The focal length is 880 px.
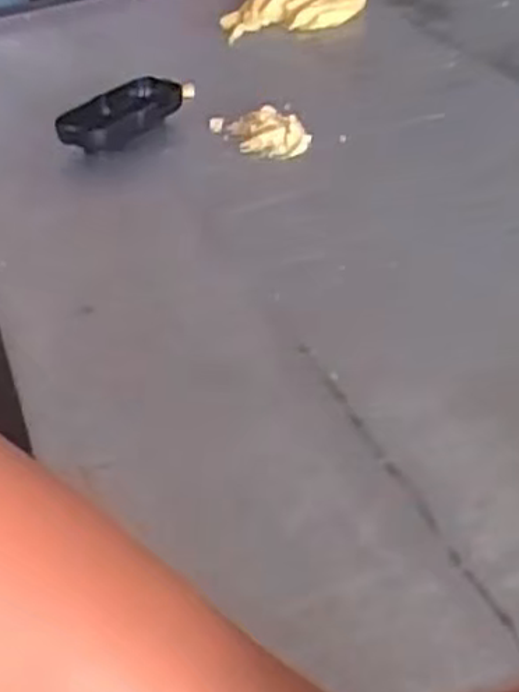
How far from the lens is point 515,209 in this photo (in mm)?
595

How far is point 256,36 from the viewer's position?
93.2 centimetres

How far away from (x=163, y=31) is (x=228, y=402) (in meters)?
0.627

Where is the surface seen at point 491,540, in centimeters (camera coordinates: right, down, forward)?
(9.7, 8.2, 37.2)

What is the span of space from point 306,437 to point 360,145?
13.27 inches

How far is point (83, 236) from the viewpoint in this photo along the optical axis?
0.601 meters

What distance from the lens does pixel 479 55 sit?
2.585 ft

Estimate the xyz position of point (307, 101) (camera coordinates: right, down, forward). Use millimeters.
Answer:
(42, -216, 791)

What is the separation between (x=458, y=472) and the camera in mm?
401

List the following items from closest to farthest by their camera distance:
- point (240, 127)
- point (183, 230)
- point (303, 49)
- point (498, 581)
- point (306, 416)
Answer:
point (498, 581)
point (306, 416)
point (183, 230)
point (240, 127)
point (303, 49)

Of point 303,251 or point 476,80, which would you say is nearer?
point 303,251

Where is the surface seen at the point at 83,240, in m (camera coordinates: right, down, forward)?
(-0.121, -0.072, 0.597)

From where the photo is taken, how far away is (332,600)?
351 mm

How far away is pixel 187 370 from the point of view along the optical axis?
0.480 meters

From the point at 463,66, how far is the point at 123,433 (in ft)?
1.646

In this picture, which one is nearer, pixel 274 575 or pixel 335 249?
pixel 274 575

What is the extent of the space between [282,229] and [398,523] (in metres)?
0.261

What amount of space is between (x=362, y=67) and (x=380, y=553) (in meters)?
0.558

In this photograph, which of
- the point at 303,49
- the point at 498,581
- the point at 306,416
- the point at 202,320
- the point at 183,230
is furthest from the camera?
the point at 303,49

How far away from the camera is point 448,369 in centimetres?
45.9

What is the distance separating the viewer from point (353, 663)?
0.334 metres

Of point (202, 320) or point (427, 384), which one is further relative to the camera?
point (202, 320)

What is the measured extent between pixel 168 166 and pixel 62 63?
32.9cm
